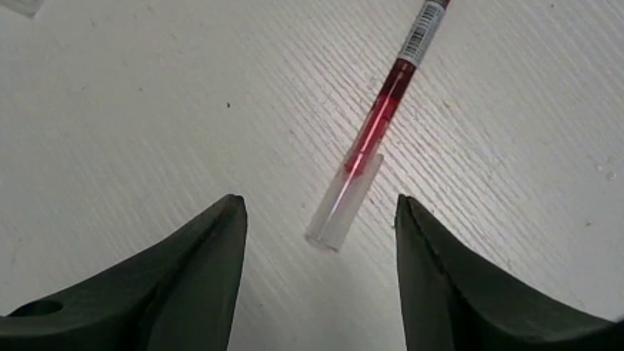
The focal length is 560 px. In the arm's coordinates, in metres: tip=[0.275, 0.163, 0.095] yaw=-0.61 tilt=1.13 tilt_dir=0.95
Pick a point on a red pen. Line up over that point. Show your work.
Red pen: at (337, 210)
Where the gripper would land: (324, 236)
Error right in the image ≈ 0.005 m
Error up in the image ≈ 0.011 m
Image right, in the arm's axes = (cos(yaw), sin(yaw)) = (cos(-0.61), sin(-0.61)) = (0.820, -0.573)
Image up, in the arm's axes = (-sin(yaw), cos(yaw)) = (0.573, 0.820)
Move = error right × image right + error up × image up = 0.005 × (0.820, -0.573) + 0.011 × (0.573, 0.820) = (0.010, 0.006) m
Target = tip + move = (0.275, 0.163) + (0.010, 0.006) = (0.285, 0.169) m
Length of the move = √(0.010² + 0.006²) = 0.012 m
Lined up before the move (within 0.02 m)? 0.012 < 0.02, so yes
